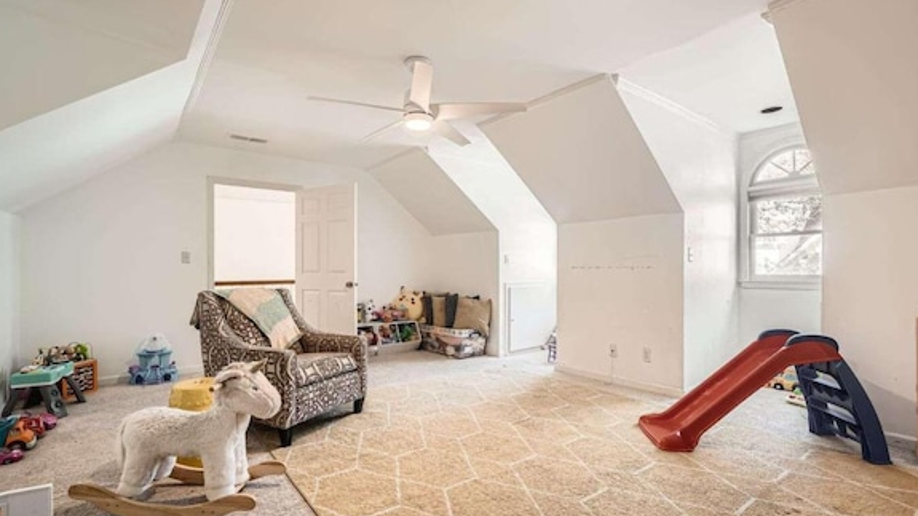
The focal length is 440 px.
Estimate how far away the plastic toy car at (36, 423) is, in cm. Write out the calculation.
Edge pixels: (20, 420), (57, 420)
True size ~ 23.9 cm
Size in pixels = 57 - 20 = 37 px
Depth = focal length * true size / size in pixels = 440 * 23.9 / 37 = 284.2 cm
